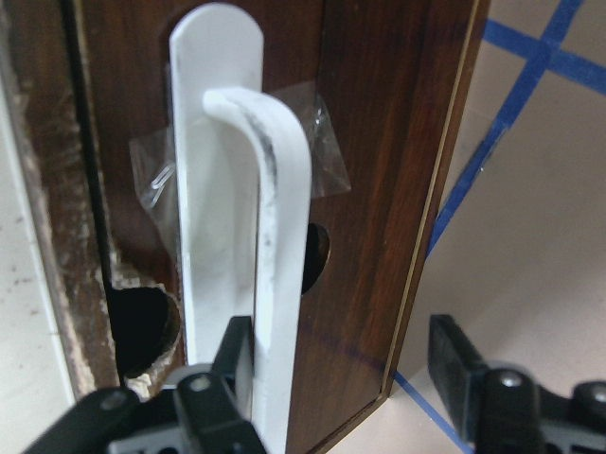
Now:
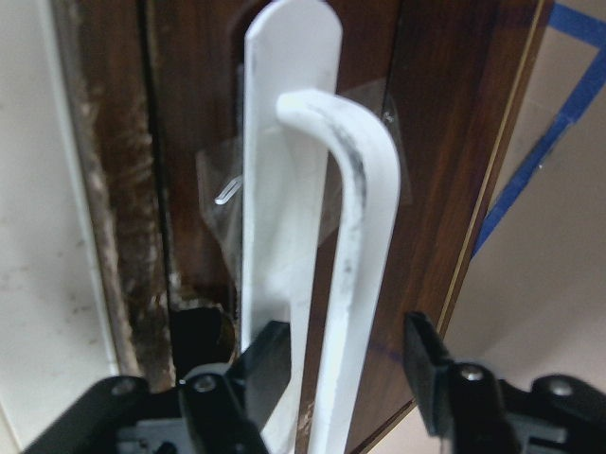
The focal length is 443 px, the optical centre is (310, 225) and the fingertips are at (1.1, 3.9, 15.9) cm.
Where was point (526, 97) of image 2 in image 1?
[467, 105]
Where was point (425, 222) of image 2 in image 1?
[370, 221]
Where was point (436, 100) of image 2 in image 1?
[369, 104]
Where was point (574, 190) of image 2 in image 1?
[511, 191]
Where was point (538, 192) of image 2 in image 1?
[481, 193]
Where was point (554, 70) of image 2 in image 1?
[489, 80]
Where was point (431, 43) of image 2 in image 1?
[358, 52]
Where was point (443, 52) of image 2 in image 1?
[372, 60]
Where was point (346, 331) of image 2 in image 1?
[272, 302]
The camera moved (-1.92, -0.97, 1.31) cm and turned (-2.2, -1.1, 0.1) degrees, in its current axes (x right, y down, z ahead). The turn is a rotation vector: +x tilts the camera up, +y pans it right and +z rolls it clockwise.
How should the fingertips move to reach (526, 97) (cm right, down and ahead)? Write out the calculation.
Match in image 1: (467, 105)
Lens distortion: small
Corrected for the turn = (467, 105) rotated by (2.2, 1.1, -0.1) degrees = (478, 85)
Shift in x = 478 - 526 = -48 px
Pixels from centre = 478 - 310 = 168 px
Depth = (focal length * move right - pixels from centre * move ahead) / shift = (443 * (-1.92) - 168 * 1.31) / (-48) = (-850.56 - 220.08) / (-48) = -1070.64 / (-48) = 22.3 cm
Right of the camera = (x - centre x) * depth / focal length = (526 - 310) * 22.3 / 443 = 10.9 cm
Down from the camera = (y - centre y) * depth / focal length = (97 - 225) * 22.3 / 443 = -6.4 cm
From the fingertips = (right, down, depth) - fingertips = (10.9, -6.4, 22.3) - (1.1, 3.9, 15.9) = (9.8, -10.3, 6.4) cm
Is that point where the fingertips would close? no
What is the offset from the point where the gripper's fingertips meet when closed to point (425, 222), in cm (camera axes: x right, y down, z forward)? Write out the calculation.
Match in image 1: (370, 221)
Lens distortion: small
Corrected for the turn = (370, 221) rotated by (2.2, 1.1, -0.1) degrees = (379, 204)
Shift in x = 379 - 425 = -46 px
Pixels from centre = 379 - 310 = 69 px
Depth = (focal length * move right - pixels from centre * move ahead) / shift = (443 * (-1.92) - 69 * 1.31) / (-46) = (-850.56 - 90.39) / (-46) = -940.95 / (-46) = 20.5 cm
Right of the camera = (x - centre x) * depth / focal length = (425 - 310) * 20.5 / 443 = 5.3 cm
Down from the camera = (y - centre y) * depth / focal length = (222 - 225) * 20.5 / 443 = -0.1 cm
From the fingertips = (right, down, depth) - fingertips = (5.3, -0.1, 20.5) - (1.1, 3.9, 15.9) = (4.2, -4.0, 4.6) cm
Is that point where the fingertips would close? no
